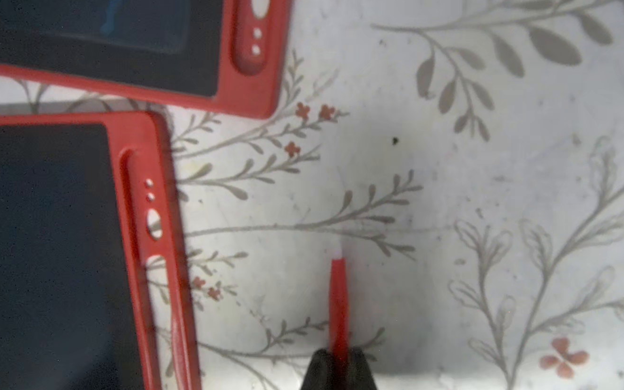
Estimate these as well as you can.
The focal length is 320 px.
Between point x=505, y=193 and point x=199, y=365, the one more in the foreground is point x=505, y=193.
Point x=36, y=280 lies at roughly 11 cm from the camera.
Point x=58, y=321 is at a depth of 11 cm.
Looking through the camera, point x=408, y=194 is about 8 cm away.
The distance separating point x=306, y=265 and point x=58, y=321 is roughly 9 cm.
The distance from point x=408, y=194 to point x=199, y=365 is 8 cm.
From the lens, point x=398, y=122 is about 8 cm away.
The depth at point x=306, y=265 is 9 cm.
